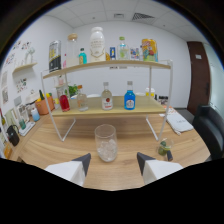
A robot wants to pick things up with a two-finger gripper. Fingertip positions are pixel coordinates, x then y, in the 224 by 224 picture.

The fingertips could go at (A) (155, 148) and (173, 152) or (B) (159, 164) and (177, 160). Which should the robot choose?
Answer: A

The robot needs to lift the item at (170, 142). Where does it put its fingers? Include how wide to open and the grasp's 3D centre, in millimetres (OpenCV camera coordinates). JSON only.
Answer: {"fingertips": [[156, 151], [174, 148]], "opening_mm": 87, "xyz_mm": [216, 150, 276]}

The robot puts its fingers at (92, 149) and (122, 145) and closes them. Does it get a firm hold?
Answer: No

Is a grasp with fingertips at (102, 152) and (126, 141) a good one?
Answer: No

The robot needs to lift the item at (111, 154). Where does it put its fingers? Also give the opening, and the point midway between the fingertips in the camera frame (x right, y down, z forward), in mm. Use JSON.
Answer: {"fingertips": [[92, 139], [119, 136]], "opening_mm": 85, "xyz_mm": [-19, 80, 260]}

